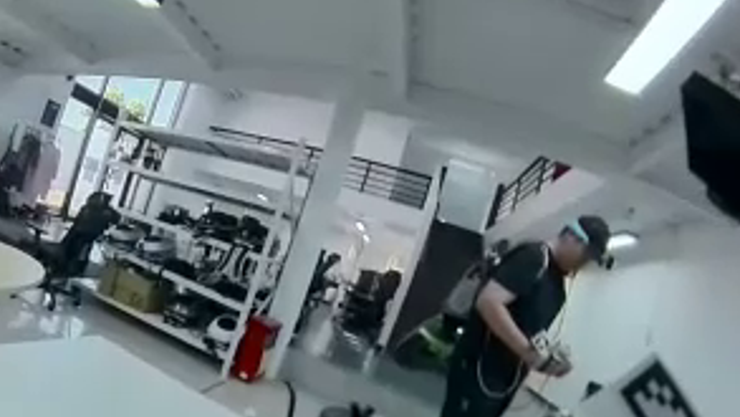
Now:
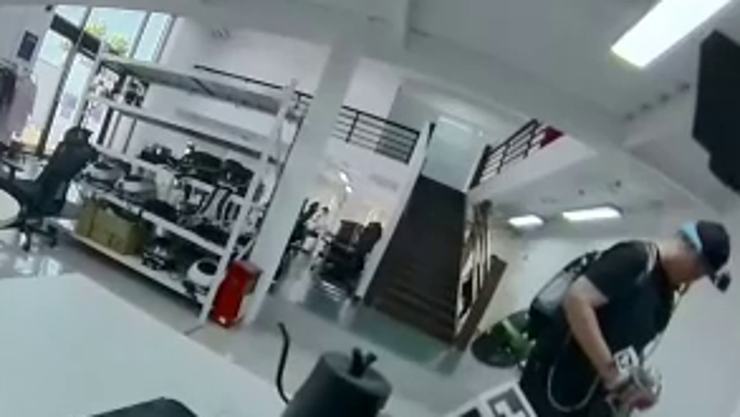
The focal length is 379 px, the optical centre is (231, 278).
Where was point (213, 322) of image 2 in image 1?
[234, 377]
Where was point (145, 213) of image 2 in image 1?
[165, 272]
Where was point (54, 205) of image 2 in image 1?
[77, 266]
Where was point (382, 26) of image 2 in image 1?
[384, 79]
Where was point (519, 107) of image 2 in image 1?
[523, 145]
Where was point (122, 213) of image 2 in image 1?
[143, 272]
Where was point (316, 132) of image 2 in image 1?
[328, 185]
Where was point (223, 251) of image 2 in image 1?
[242, 307]
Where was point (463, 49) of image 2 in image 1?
[464, 94]
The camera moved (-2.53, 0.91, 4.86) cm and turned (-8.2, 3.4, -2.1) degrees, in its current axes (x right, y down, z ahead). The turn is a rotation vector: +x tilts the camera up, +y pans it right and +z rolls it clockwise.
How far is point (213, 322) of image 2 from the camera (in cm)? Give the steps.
Match in image 1: (234, 377)
Lens distortion: small
Corrected for the turn = (234, 377) rotated by (8.2, -3.4, 2.1) degrees = (209, 321)
Disparity in x = 209 - 213 = -4 px, too small to triangulate
Depth by eye ≈ 299.8 cm
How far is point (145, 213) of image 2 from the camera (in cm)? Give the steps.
Match in image 1: (165, 272)
Lens distortion: small
Corrected for the turn = (165, 272) rotated by (8.2, -3.4, 2.1) degrees = (142, 214)
Disparity in x = 142 - 145 = -3 px, too small to triangulate
Depth by eye ≈ 306.5 cm
